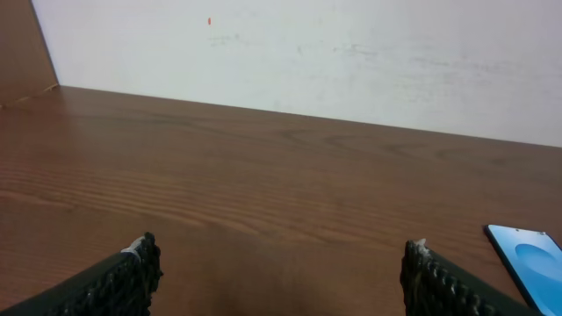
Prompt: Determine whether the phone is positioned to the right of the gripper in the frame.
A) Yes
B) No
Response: A

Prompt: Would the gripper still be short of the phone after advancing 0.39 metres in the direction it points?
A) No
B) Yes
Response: A

